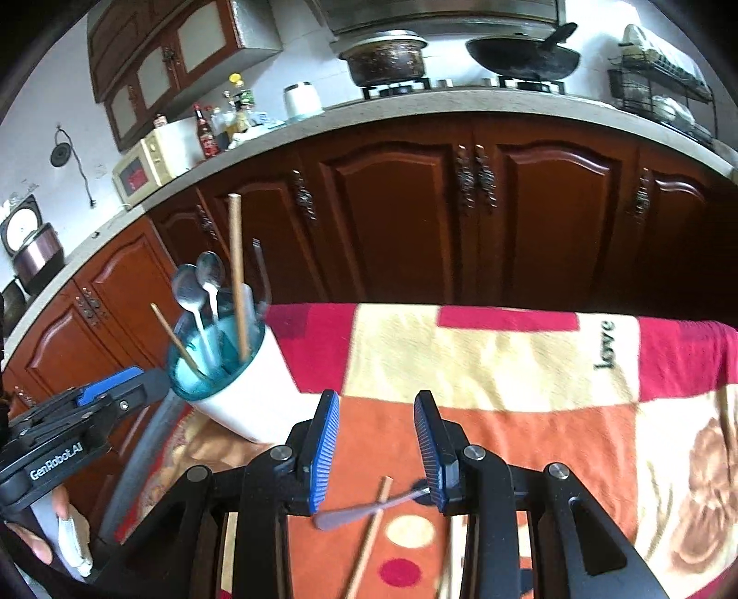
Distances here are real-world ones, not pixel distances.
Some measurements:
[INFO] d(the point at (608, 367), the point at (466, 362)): 16 cm
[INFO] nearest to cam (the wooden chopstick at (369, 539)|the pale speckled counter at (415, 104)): the wooden chopstick
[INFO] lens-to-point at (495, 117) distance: 41 cm
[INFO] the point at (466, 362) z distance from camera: 28 cm
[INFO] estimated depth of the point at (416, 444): 26 cm
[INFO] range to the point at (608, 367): 22 cm
